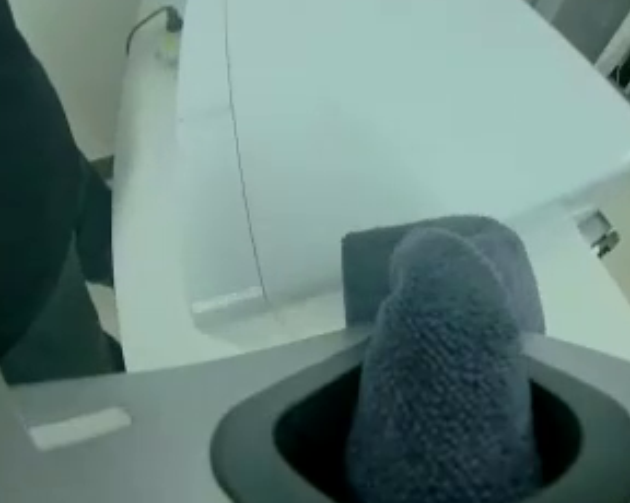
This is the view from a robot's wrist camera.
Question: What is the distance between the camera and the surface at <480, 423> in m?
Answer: 0.067

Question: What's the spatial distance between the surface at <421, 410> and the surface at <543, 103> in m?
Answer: 0.161

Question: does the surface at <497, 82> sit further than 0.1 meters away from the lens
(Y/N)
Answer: Y

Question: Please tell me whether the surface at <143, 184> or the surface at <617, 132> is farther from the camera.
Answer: surface at <143, 184>

